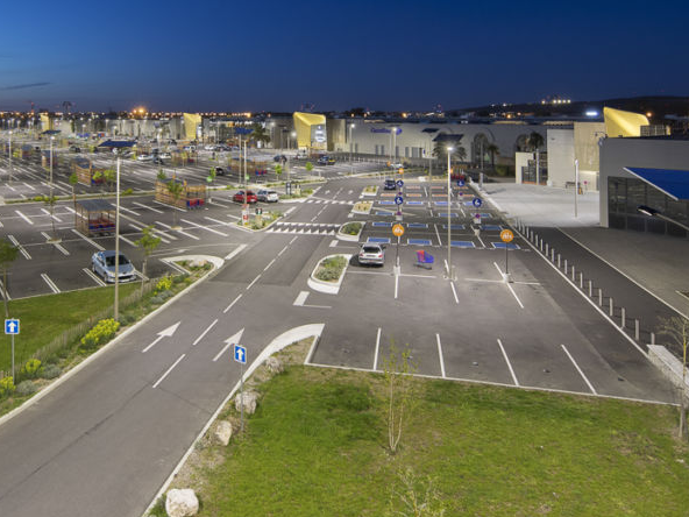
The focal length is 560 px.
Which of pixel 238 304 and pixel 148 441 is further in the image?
pixel 238 304

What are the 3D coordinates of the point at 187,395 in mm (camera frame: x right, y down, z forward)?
(-6028, 5252, 20881)

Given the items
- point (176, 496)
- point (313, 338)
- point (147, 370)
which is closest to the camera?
point (176, 496)

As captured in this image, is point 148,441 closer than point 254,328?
Yes

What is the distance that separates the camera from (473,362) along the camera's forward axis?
25.6 meters

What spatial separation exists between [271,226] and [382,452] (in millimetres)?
42335

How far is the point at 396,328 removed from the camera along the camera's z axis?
2938 cm

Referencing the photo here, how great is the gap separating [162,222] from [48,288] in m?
25.0

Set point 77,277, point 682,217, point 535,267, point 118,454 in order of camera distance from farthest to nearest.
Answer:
point 682,217, point 535,267, point 77,277, point 118,454

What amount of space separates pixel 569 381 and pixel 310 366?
34.1 ft

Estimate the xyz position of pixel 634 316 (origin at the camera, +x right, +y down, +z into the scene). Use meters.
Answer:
(15.37, 3.11, 32.85)

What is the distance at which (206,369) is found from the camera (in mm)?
23221

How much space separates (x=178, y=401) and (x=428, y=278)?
2321 centimetres

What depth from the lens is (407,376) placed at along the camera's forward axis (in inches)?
908

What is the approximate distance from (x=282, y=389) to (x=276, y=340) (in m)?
5.25

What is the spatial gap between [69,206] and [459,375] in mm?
58751

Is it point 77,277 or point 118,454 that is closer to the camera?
point 118,454

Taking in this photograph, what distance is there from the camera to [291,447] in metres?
17.6

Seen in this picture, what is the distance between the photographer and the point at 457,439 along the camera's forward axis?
734 inches

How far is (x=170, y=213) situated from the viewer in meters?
64.0

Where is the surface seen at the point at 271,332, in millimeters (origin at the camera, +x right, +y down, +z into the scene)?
(-3715, 3706, 27849)

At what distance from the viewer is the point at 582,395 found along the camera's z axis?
893 inches

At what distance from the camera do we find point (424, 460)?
17.4 m
